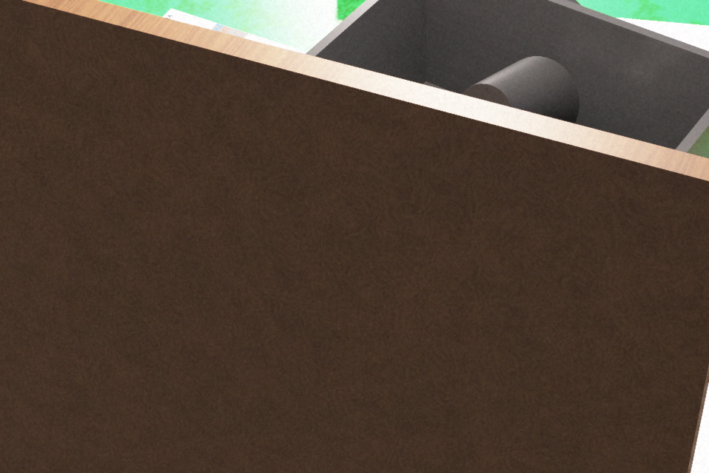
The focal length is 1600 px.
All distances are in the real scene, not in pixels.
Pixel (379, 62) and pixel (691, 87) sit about 33 cm from each other.
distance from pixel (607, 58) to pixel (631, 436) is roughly 60 cm
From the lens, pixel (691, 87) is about 159 cm away.
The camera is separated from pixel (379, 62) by 170 cm.
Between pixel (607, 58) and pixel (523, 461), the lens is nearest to pixel (523, 461).
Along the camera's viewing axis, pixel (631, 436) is 113 cm out.
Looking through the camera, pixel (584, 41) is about 164 cm away.
